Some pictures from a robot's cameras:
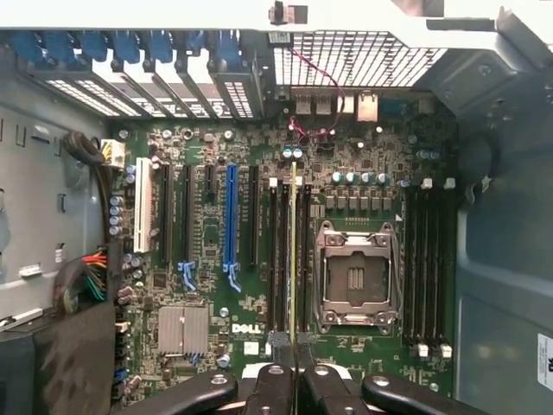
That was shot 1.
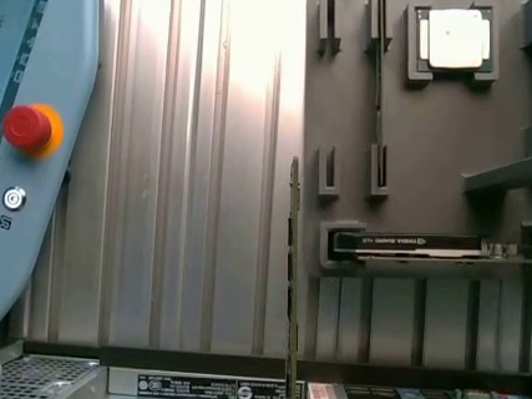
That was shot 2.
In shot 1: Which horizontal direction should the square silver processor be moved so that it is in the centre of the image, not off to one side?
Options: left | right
right
